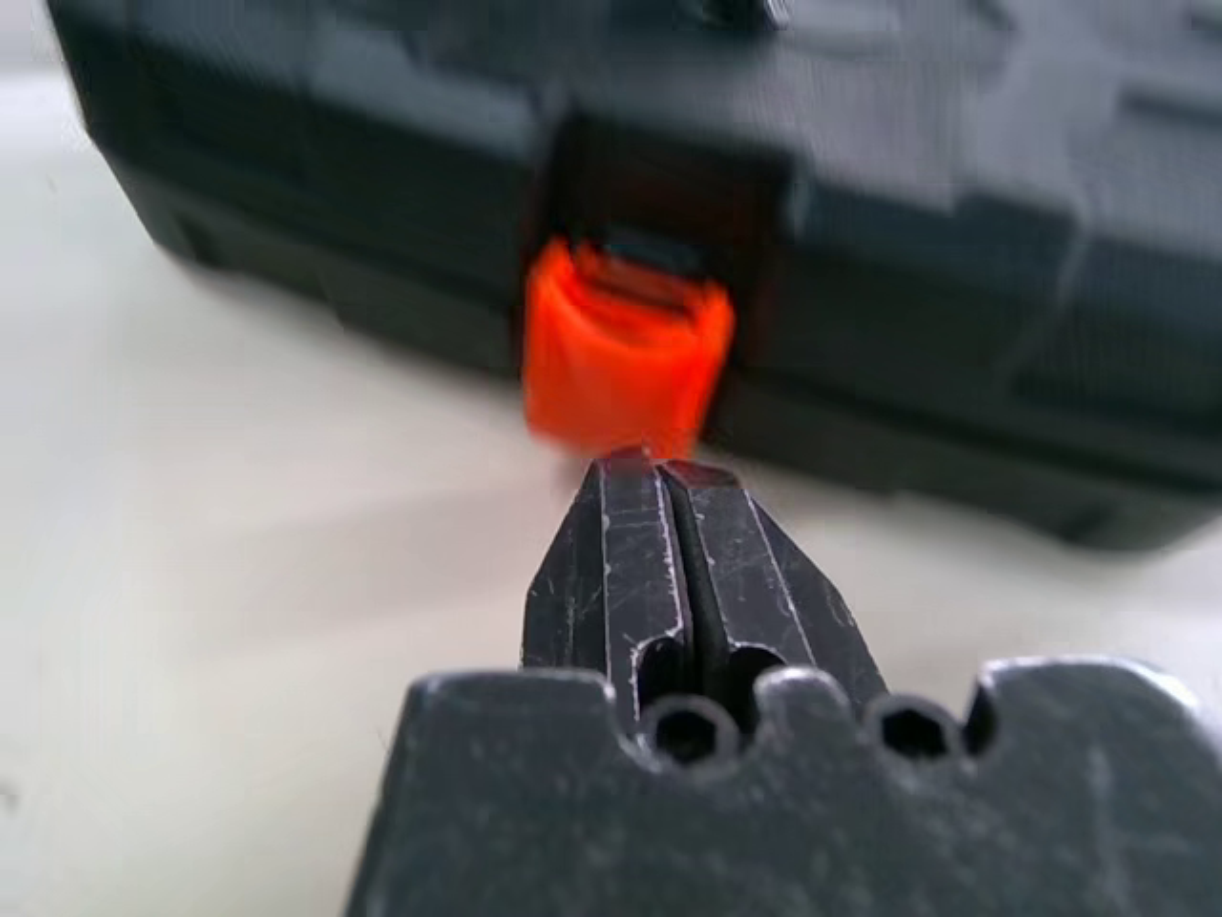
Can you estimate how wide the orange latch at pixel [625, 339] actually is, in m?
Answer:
0.03 meters
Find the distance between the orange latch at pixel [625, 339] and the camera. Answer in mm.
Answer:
111 millimeters
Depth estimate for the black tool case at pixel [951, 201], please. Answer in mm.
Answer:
106 millimeters
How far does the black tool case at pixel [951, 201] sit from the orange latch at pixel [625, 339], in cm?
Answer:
5 centimeters
